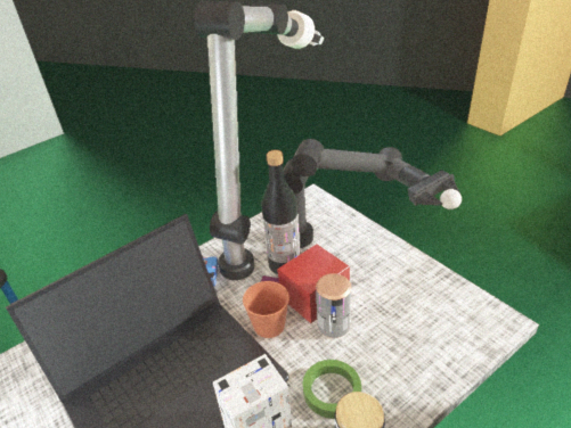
With the box at x=255, y=411 set to zero depth, the laptop at x=138, y=352 sits at 10.0 in.
The depth of the bottle at x=279, y=215 is 40.9 in.
The Euclidean distance from the box at x=255, y=411 to the laptop at x=138, y=352 measures 14.0 in.
Pixel x=10, y=342 lies at roughly 74.7 in from the camera.
The depth of pixel x=399, y=273 is 44.6 in.
Pixel x=149, y=164 appears at a camera distance of 111.8 in.
Of pixel x=207, y=7 and pixel x=527, y=29, the lower depth value goes to pixel x=207, y=7.
